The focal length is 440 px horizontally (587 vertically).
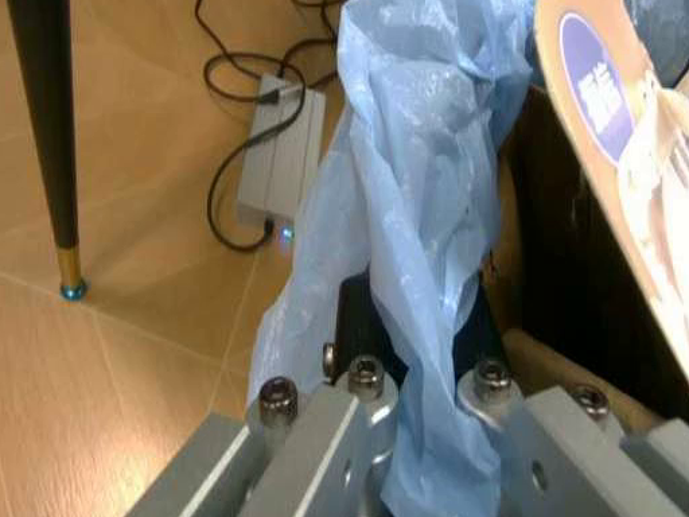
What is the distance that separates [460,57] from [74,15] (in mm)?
1016

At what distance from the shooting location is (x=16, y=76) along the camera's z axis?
800mm

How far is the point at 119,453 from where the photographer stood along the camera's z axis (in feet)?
2.00

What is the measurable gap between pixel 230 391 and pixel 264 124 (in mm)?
382

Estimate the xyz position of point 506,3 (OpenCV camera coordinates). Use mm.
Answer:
(39, -46, 102)

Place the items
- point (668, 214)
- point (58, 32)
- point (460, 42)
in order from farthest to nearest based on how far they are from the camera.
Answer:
point (58, 32), point (460, 42), point (668, 214)

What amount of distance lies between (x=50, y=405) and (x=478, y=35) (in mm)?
693

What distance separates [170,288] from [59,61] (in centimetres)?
34.1

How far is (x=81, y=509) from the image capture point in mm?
573

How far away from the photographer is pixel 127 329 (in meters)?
0.67

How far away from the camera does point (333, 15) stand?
1.08m

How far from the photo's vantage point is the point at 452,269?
0.323 ft

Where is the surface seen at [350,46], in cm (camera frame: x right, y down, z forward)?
(0.1, -3.5, 9.5)

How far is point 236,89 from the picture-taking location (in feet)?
2.98

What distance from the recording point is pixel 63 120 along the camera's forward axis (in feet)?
1.53

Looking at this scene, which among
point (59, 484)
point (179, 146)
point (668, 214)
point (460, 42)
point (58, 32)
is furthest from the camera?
point (179, 146)

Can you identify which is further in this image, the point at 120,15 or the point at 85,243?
the point at 120,15

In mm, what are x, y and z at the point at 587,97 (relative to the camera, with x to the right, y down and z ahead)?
(37, -18, 64)

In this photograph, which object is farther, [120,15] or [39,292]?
[120,15]

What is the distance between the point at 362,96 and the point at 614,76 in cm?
4.7

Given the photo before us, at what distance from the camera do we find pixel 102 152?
0.78 meters

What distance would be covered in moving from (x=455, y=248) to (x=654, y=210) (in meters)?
0.04

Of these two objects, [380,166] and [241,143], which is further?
[241,143]
